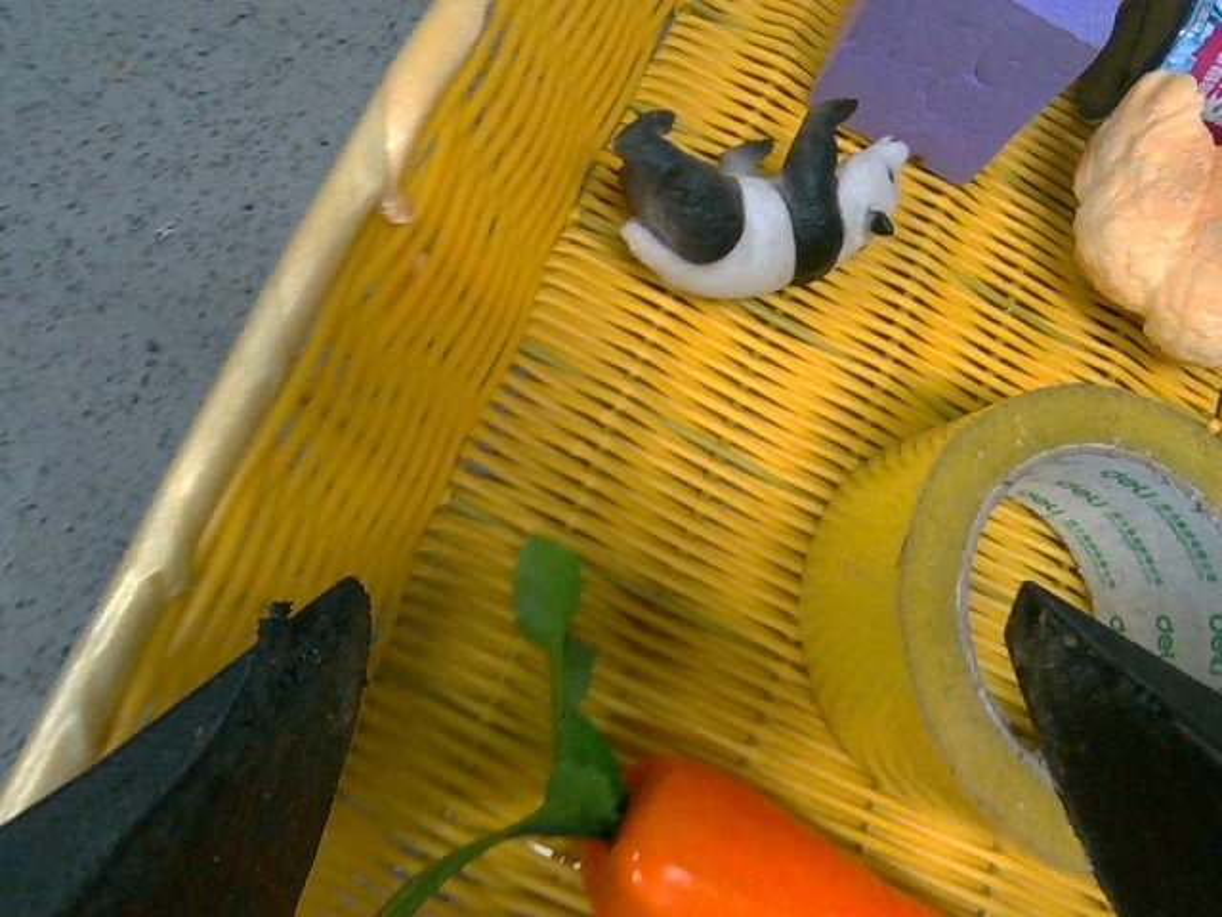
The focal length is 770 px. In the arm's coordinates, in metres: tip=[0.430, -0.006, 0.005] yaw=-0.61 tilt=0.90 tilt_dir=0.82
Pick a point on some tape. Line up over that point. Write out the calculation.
Tape: at (1114, 467)
Going straight down, the gripper lands at: (585, 675)
Offset right in the picture ≈ 0.120 m
Offset up in the picture ≈ 0.048 m
Picture right, in the arm's axes = (cos(yaw), sin(yaw)) = (cos(-0.61), sin(-0.61)) = (0.820, -0.573)
Picture up, in the arm's axes = (-sin(yaw), cos(yaw)) = (0.573, 0.820)
Move = offset right × picture right + offset up × picture up = 0.120 × (0.820, -0.573) + 0.048 × (0.573, 0.820) = (0.126, -0.029) m
Target = tip + move = (0.430, -0.006) + (0.126, -0.029) = (0.556, -0.035) m
Distance to move = √(0.126² + (-0.029)²) = 0.129 m
Lined up before moving (within 0.02 m)? 0.129 ≥ 0.02, so no
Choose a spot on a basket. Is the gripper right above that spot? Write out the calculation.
Basket: at (464, 377)
Going straight down, the gripper lands at: (585, 675)
Offset right in the picture ≈ -0.034 m
Offset up in the picture ≈ 0.068 m
Picture right, in the arm's axes = (cos(yaw), sin(yaw)) = (cos(-0.61), sin(-0.61)) = (0.820, -0.573)
Picture up, in the arm's axes = (-sin(yaw), cos(yaw)) = (0.573, 0.820)
Move = offset right × picture right + offset up × picture up = -0.034 × (0.820, -0.573) + 0.068 × (0.573, 0.820) = (0.011, 0.075) m
Target = tip + move = (0.430, -0.006) + (0.011, 0.075) = (0.441, 0.069) m
Distance to move = √(0.011² + 0.075²) = 0.076 m
Lined up (within 0.02 m)? 0.076 ≥ 0.02, so no
